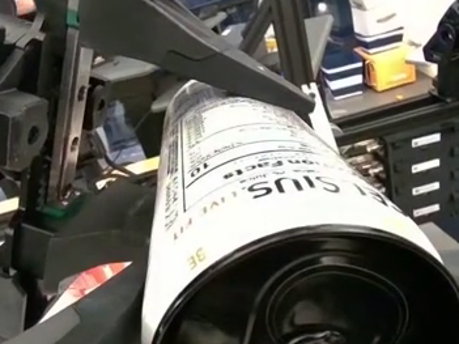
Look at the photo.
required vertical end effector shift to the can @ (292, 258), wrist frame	up 0.024 meters
